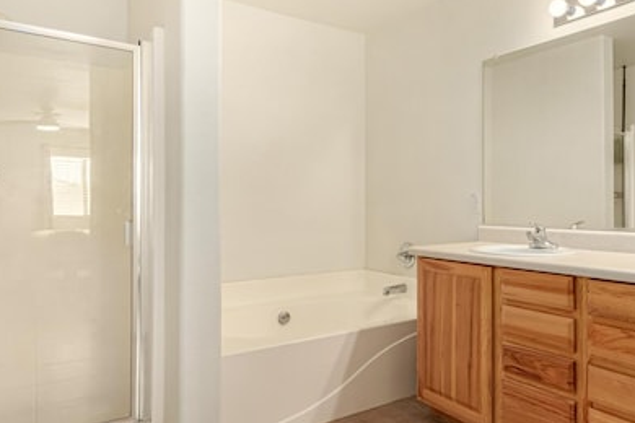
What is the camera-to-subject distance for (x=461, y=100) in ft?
9.06

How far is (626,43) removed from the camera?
6.29 ft

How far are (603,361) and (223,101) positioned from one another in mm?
2547

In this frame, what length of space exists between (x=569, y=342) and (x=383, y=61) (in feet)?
8.09

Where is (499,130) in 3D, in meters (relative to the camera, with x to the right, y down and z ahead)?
(1.02, -0.45, 2.54)

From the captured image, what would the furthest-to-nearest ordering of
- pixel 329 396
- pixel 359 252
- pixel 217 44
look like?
pixel 359 252, pixel 329 396, pixel 217 44

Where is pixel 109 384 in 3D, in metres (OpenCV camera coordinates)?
(-0.90, 0.77, 2.30)

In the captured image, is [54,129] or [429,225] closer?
[54,129]

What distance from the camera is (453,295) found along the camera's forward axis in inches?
82.8

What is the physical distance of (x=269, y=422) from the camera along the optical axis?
223 centimetres

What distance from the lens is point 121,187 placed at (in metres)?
2.27

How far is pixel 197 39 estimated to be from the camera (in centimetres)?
192

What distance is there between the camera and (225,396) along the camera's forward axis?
7.00 ft

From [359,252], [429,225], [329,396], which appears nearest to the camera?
[329,396]

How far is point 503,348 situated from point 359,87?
7.82 feet

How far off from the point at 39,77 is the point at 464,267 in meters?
2.02

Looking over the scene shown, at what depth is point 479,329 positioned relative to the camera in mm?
1967

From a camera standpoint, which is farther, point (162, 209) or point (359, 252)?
point (359, 252)

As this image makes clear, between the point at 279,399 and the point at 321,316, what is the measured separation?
1.05 m

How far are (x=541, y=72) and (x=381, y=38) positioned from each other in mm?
1451

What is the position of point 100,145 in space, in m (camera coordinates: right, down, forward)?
(-0.97, -0.30, 2.31)

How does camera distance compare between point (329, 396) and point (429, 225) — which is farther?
point (429, 225)

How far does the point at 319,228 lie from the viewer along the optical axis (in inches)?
138
